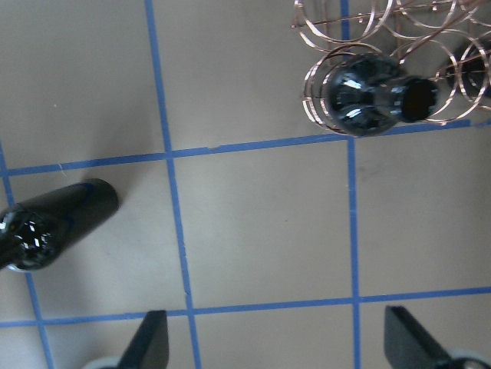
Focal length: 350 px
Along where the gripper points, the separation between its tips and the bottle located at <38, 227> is nineteen centimetres.
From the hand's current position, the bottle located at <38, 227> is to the left.
